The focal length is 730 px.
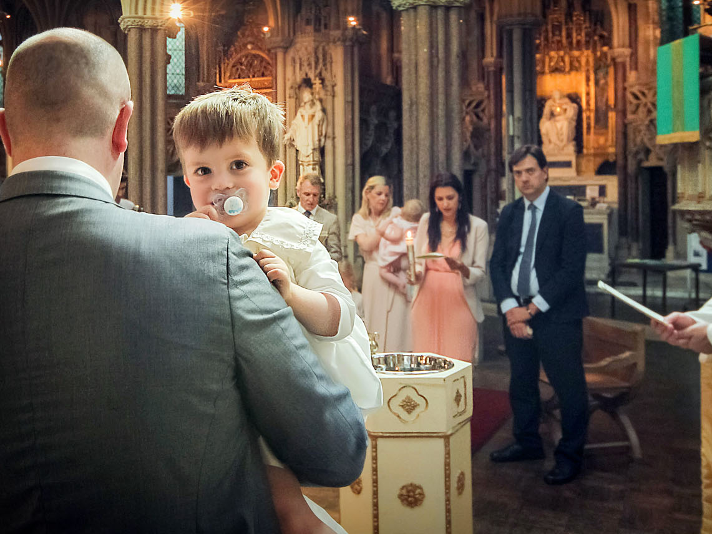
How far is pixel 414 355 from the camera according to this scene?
2.71 metres

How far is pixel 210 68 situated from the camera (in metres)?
12.3

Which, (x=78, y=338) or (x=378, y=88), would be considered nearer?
(x=78, y=338)

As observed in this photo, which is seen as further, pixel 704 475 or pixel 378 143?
pixel 378 143

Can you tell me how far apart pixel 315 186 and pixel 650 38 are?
10.8m

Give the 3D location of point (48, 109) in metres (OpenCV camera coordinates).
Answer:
(-0.42, -0.22, 1.01)

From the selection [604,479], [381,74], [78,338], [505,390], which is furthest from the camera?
[381,74]

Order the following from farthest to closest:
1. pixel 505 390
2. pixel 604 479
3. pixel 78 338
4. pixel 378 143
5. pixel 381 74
pixel 381 74 > pixel 378 143 > pixel 505 390 > pixel 604 479 > pixel 78 338

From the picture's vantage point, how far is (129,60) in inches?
312

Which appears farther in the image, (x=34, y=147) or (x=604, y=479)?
(x=604, y=479)

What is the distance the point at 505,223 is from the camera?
388 centimetres

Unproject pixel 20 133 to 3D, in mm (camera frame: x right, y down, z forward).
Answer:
(-461, -184, 1015)

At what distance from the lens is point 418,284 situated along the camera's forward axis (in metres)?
4.75

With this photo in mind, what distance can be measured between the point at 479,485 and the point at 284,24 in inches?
329

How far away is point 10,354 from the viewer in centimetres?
90

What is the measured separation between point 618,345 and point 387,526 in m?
2.22

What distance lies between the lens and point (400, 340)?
5.13 m

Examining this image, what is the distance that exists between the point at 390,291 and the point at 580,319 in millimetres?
1760

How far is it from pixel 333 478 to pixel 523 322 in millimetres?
2700

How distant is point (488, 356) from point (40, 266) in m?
6.23

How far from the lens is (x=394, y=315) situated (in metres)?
5.11

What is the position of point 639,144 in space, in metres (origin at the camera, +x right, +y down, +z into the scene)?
(5.08, -2.20, 12.94)

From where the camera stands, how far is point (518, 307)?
3.70 m
